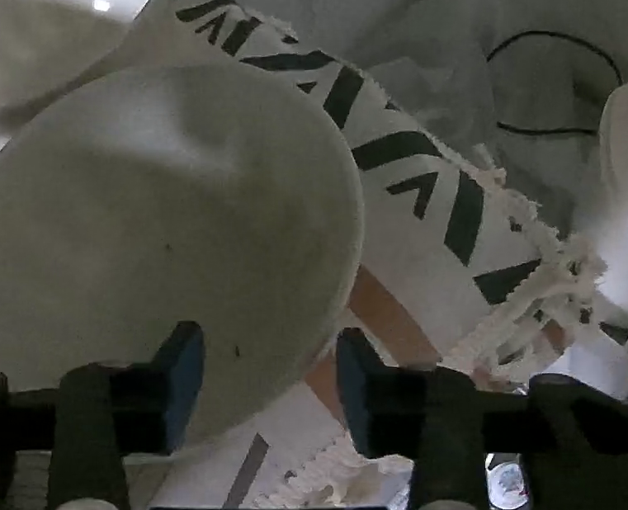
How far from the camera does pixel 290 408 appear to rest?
244 mm

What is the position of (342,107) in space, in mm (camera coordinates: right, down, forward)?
(15, -73, 299)

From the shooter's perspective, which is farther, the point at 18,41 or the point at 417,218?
the point at 18,41

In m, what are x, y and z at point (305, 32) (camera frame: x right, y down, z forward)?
(-0.010, -0.336, 0.887)

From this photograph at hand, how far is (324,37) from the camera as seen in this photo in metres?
0.926

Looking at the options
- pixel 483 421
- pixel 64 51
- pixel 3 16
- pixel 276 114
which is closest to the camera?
pixel 483 421

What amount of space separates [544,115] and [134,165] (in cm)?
80.7

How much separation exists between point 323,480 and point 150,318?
0.315 ft

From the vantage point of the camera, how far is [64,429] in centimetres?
7.5

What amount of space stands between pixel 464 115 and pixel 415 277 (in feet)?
2.251

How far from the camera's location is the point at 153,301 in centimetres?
24.7

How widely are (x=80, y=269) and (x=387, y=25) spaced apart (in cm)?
86.8

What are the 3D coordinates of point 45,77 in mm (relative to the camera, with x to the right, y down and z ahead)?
(-173, -113, 357)

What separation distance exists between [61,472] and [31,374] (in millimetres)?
142

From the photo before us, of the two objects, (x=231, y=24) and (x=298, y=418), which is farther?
(x=231, y=24)

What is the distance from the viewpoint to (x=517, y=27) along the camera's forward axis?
3.115 feet

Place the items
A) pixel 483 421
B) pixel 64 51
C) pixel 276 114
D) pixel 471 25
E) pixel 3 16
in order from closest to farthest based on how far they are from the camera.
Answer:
pixel 483 421 → pixel 276 114 → pixel 3 16 → pixel 64 51 → pixel 471 25

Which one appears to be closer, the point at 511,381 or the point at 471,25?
the point at 511,381

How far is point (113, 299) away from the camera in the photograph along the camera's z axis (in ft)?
0.805

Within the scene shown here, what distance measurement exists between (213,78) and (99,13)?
0.166 meters

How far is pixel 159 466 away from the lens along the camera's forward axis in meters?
0.238

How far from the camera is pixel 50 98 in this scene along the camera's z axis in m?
0.243

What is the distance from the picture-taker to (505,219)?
0.271m
